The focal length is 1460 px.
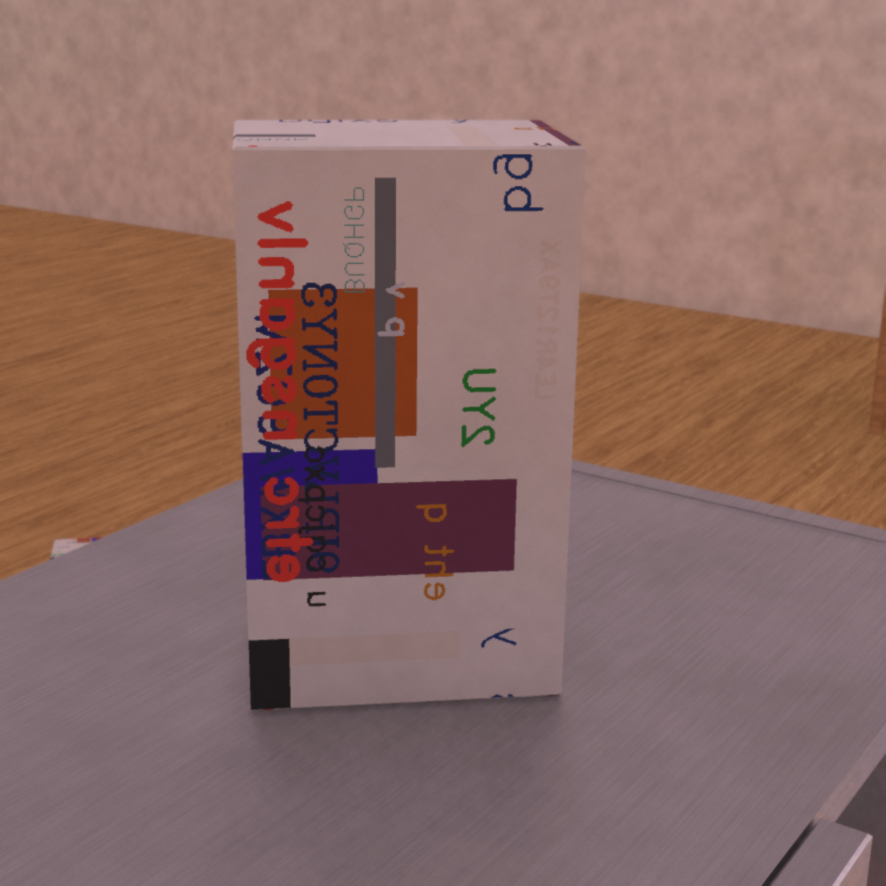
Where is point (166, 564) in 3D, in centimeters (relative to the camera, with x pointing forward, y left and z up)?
(52.5, 10.0, -4.4)

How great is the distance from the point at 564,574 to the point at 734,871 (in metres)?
0.102

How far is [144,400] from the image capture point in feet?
9.353

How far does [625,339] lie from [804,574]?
284.3 cm

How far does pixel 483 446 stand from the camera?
1.337ft

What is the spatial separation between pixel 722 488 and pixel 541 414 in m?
2.070

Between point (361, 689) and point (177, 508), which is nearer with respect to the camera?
point (361, 689)

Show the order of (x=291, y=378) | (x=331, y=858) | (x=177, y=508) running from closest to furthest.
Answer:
(x=331, y=858), (x=291, y=378), (x=177, y=508)

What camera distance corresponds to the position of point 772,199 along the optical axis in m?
3.441

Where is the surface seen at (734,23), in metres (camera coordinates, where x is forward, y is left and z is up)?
(3.378, -0.674, 0.972)

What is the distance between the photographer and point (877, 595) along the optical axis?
0.508 m

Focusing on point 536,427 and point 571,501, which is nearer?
point 536,427

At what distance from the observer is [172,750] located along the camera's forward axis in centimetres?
40.4

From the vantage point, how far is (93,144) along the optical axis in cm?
460.6

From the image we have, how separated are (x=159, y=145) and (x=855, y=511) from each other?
280.4cm

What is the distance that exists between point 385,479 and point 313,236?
0.234 feet

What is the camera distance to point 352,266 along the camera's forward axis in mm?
386

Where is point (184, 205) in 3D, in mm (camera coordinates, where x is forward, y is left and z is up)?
(4462, 790, 728)

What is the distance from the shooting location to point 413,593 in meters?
0.419

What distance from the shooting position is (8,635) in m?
0.470

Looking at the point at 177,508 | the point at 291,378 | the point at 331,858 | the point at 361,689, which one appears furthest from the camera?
the point at 177,508

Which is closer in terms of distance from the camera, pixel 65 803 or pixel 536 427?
pixel 65 803

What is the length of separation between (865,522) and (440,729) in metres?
1.992
